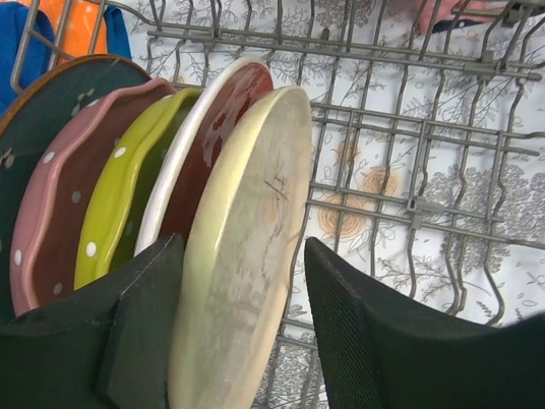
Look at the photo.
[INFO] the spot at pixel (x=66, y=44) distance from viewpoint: 332 mm
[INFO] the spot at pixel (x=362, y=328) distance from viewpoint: 78 mm
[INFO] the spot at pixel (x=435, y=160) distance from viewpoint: 340 mm
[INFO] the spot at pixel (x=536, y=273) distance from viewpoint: 325 mm
